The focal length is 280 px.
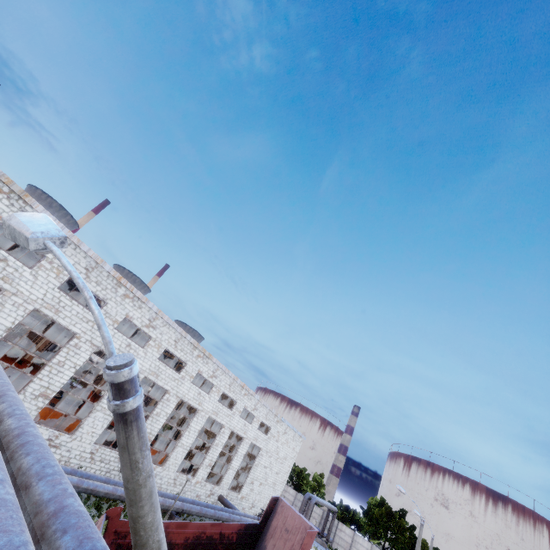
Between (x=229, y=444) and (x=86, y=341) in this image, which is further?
(x=229, y=444)

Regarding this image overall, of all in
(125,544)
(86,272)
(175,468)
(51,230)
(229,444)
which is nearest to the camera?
(51,230)

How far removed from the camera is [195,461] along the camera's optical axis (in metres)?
37.8

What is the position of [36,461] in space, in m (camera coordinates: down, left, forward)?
(2.92, 3.74, 4.31)

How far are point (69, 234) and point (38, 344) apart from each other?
72.9 feet

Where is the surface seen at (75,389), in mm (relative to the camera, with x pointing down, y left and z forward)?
(14132, 24612, 33875)

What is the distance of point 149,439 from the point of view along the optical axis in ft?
73.4

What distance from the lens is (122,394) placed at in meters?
2.38

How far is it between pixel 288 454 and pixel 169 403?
24684mm

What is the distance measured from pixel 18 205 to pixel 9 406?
1407 cm

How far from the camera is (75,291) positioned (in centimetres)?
3291

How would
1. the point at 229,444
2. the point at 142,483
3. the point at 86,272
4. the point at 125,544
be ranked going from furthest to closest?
the point at 229,444 → the point at 86,272 → the point at 125,544 → the point at 142,483

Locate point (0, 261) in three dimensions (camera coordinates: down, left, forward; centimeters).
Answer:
(-71, 1456, 1458)

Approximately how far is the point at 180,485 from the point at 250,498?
1312cm

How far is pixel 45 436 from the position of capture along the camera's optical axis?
16828mm

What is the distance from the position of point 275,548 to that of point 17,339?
53.2m

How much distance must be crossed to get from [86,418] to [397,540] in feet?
173

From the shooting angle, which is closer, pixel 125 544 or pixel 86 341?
pixel 125 544

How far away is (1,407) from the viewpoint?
18.5ft

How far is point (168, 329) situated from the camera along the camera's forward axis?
22.8 metres

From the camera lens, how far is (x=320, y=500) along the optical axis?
3975 centimetres

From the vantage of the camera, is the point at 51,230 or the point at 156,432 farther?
the point at 156,432

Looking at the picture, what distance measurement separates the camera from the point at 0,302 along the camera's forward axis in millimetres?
14727
